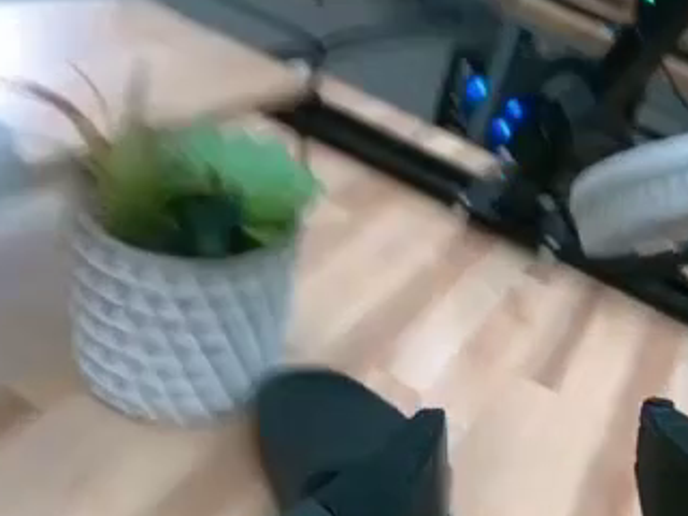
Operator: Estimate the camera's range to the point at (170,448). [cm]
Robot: 44.6 centimeters
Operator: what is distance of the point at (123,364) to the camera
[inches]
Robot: 17.2 inches
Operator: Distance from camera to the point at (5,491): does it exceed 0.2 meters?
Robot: Yes
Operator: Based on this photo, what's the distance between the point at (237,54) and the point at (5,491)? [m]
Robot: 0.367 meters
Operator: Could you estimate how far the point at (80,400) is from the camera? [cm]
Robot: 46.5 centimeters
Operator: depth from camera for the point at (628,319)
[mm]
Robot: 684 millimeters
